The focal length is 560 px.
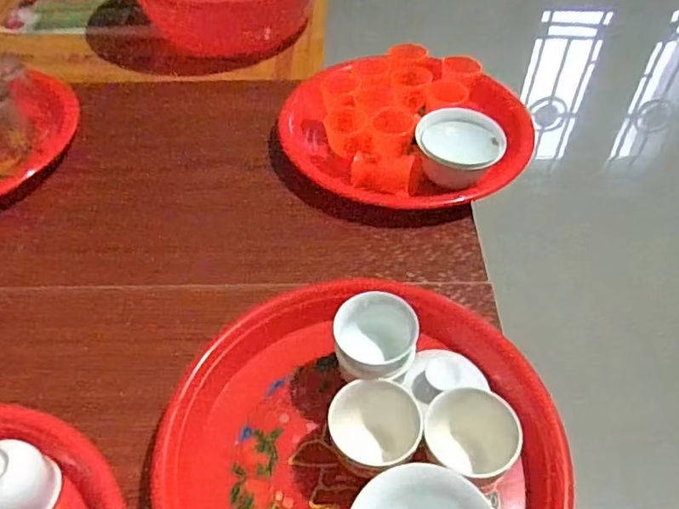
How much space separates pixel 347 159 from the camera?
21.35 inches

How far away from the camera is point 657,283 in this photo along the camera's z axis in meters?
1.525

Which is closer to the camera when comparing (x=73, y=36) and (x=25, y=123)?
(x=25, y=123)

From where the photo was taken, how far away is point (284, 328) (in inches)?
16.90

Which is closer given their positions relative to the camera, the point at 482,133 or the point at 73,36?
the point at 482,133

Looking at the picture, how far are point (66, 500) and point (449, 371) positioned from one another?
265 millimetres

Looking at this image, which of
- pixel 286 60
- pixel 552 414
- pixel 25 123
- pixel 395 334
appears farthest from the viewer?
pixel 286 60

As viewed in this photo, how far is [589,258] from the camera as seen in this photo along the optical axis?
1.689 metres

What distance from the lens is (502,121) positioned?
569 millimetres

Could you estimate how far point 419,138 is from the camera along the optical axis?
0.525 meters

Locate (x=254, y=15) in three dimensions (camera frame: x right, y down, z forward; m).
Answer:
(-0.130, -0.367, 0.867)

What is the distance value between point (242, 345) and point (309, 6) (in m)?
0.642

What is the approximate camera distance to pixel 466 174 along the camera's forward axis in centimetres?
53.1

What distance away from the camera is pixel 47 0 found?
91.5 cm

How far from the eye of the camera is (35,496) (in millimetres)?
352

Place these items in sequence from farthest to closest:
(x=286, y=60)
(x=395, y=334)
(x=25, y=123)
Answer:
(x=286, y=60) > (x=25, y=123) > (x=395, y=334)

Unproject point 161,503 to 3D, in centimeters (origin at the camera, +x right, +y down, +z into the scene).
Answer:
(-10.7, 14.9, 33.7)

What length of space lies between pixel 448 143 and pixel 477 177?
0.138ft

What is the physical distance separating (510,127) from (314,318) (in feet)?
0.964

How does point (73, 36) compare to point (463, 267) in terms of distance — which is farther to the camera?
point (73, 36)

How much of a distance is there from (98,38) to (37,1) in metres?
0.156

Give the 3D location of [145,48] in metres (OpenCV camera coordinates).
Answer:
(-0.290, -0.308, 0.844)

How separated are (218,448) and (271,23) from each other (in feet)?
2.232
